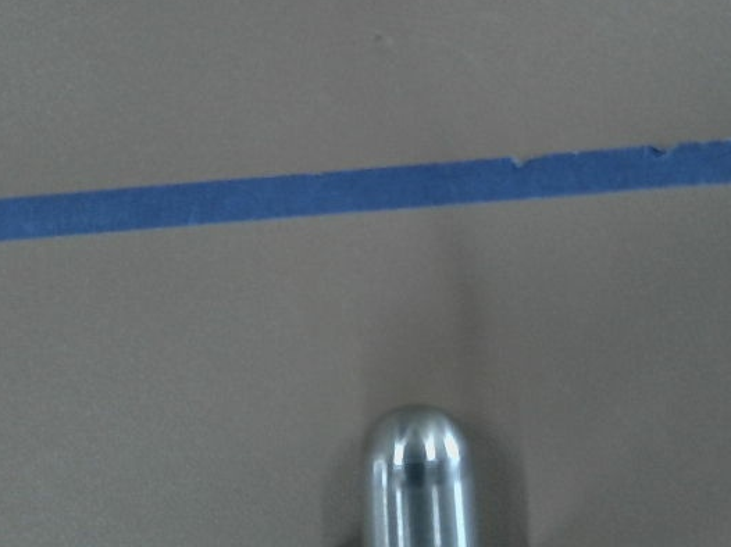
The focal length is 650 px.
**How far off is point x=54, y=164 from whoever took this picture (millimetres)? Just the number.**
153

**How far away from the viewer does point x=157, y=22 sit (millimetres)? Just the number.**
149

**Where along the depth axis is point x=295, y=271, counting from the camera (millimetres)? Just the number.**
151

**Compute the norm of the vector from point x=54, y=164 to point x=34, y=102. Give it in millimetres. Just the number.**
15

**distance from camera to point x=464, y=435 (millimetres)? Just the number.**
151

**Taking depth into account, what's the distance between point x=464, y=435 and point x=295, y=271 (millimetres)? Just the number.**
55

